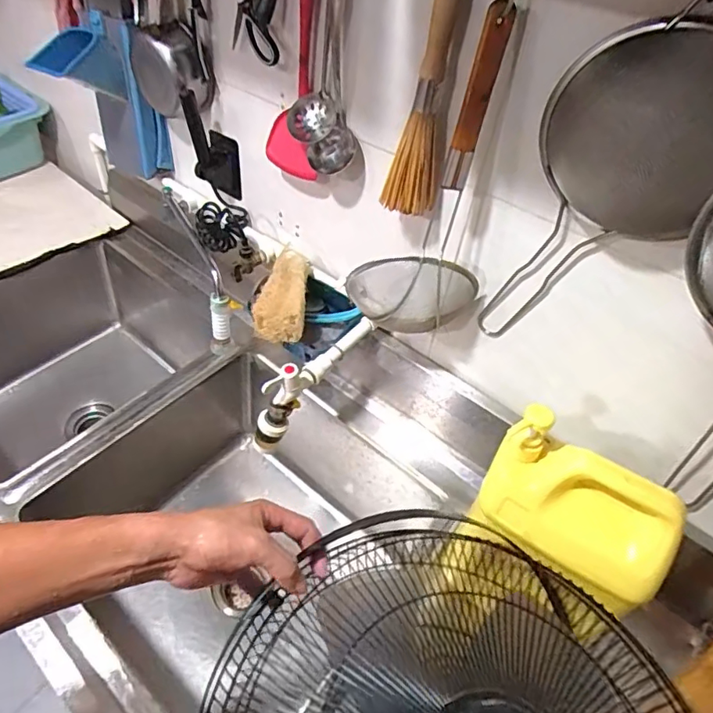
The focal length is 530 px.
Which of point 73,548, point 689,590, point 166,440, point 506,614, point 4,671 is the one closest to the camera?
point 73,548

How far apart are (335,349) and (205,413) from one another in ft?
1.40

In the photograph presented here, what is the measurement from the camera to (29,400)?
47.06 inches

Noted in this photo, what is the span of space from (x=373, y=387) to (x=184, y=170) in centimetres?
56.3

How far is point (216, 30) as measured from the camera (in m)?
0.78

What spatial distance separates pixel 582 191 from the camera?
565 mm

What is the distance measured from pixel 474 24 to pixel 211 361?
0.67m

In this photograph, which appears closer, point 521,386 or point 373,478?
point 521,386

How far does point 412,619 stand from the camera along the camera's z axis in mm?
585

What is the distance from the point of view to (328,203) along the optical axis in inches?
32.38

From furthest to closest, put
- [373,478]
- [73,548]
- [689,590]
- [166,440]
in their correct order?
1. [166,440]
2. [373,478]
3. [689,590]
4. [73,548]

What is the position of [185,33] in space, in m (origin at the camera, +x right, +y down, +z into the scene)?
(-0.294, -0.557, 0.852)

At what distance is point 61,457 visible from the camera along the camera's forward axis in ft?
2.62

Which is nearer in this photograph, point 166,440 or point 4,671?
point 166,440

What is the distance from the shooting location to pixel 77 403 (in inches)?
49.19

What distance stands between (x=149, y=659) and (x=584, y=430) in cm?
77.7

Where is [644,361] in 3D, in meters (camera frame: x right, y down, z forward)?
(0.333, 0.003, 0.650)

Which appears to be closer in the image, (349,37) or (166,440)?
(349,37)

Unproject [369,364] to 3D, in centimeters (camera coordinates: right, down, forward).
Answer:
(2.0, 1.2, 91.6)

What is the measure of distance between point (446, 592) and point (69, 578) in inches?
14.58

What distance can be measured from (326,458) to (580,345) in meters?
0.51

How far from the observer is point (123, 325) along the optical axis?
1352 mm

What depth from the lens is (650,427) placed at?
0.68 m
